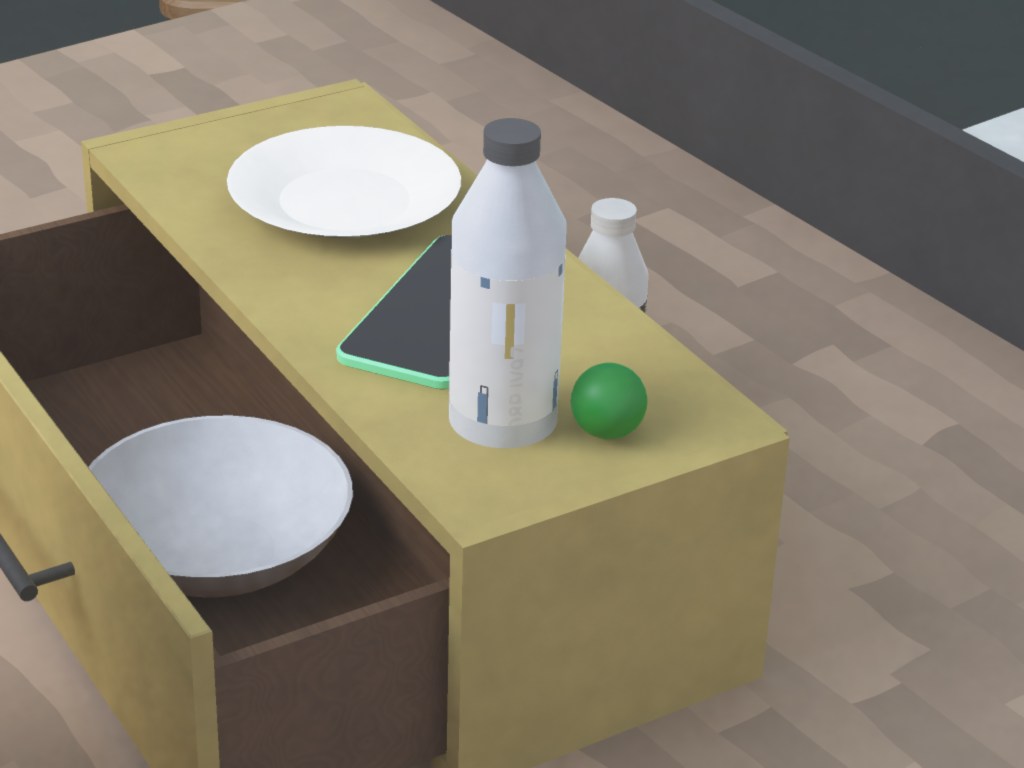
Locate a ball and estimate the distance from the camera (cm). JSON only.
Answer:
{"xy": [609, 401], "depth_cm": 125.0}

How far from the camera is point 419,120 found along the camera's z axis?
199.1 cm

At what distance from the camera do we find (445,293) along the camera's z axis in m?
1.390

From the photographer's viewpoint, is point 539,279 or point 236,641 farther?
point 236,641

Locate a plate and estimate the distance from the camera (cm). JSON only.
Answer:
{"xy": [344, 181], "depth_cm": 151.6}

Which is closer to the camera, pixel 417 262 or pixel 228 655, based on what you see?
pixel 228 655

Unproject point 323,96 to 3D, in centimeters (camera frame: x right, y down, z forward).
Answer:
(-13.4, -20.5, 163.1)

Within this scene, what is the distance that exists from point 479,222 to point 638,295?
0.355 metres

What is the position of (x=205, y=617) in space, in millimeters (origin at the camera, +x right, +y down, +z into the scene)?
(-186, 142, 1386)

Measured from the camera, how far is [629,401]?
49.34 inches

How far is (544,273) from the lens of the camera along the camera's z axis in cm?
121.4

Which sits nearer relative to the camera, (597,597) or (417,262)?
(597,597)

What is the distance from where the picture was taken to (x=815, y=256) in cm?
181.1

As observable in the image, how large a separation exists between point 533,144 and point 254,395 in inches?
18.32

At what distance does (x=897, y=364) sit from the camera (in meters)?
1.680

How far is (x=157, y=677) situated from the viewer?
1.217 m

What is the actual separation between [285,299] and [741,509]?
31.2 cm

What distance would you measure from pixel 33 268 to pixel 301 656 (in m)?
0.473

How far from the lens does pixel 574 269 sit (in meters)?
1.435
